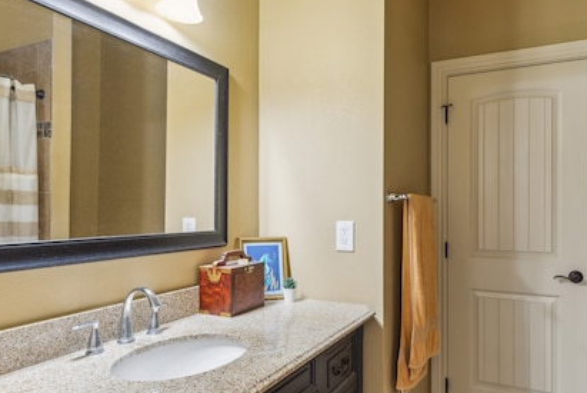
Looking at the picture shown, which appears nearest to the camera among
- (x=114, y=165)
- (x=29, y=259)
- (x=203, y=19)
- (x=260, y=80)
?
(x=29, y=259)

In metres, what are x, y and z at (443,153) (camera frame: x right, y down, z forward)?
(0.92, -0.26, 2.43)

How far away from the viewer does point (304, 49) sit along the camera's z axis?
1.91m

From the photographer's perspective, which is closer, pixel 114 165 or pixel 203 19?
pixel 114 165

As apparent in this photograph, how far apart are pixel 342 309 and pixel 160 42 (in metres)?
1.23

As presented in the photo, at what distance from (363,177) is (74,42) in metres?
1.11

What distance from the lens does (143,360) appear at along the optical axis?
1.24 m

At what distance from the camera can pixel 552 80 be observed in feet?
7.11

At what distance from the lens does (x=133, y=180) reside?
4.76 feet

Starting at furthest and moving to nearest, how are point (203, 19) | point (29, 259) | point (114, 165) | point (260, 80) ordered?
point (260, 80) > point (203, 19) > point (114, 165) > point (29, 259)

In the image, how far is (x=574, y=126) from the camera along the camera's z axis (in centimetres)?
210

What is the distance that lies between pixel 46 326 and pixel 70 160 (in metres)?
0.46

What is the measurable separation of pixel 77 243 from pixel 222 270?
501 mm

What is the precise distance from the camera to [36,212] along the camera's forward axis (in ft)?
3.84

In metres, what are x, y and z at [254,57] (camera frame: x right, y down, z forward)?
(-0.18, -0.67, 2.01)

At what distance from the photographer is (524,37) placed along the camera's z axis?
2245 millimetres

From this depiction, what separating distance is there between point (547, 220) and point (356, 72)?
1.38m

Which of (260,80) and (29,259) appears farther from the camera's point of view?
(260,80)

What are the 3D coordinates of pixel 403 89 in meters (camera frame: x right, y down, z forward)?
(0.55, -0.53, 1.99)

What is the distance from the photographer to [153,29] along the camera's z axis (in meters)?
1.53

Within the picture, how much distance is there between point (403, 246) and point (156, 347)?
3.66ft

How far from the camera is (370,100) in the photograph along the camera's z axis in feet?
5.66

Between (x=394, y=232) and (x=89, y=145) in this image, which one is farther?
(x=394, y=232)
